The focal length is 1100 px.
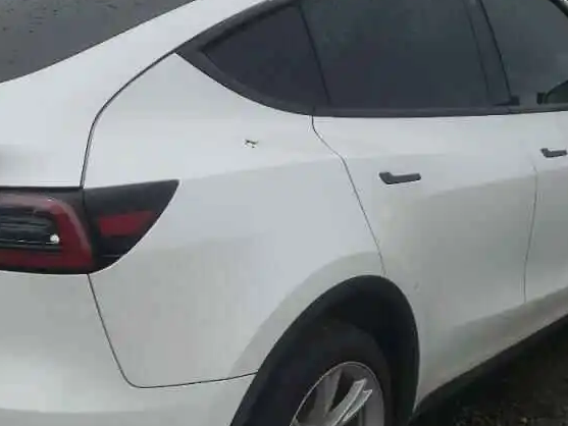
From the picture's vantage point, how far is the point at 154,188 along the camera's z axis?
229cm

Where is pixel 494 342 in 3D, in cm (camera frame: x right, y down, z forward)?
(68, 43, 365)

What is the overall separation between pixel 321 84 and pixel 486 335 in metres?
1.11

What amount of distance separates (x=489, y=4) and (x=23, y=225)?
2243mm

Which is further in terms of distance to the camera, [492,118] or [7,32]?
[492,118]

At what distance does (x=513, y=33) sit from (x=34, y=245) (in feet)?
7.67

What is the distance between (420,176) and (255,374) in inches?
35.3

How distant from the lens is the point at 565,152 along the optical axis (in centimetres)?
394

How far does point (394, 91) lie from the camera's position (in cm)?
322

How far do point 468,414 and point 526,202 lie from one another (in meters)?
0.93

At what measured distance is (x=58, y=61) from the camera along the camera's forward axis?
2457 mm

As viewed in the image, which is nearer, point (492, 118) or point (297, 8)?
point (297, 8)

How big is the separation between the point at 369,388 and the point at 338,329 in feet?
0.84

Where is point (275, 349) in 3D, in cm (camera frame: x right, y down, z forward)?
(-2, 31, 251)

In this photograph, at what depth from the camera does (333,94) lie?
2.97m

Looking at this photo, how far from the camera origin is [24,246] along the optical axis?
6.99 ft

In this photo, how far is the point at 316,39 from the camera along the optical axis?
3.00 m

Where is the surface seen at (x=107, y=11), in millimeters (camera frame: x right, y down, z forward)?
(-435, -493, 2732)

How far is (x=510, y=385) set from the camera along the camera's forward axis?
4454 millimetres

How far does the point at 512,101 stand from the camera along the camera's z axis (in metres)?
3.77
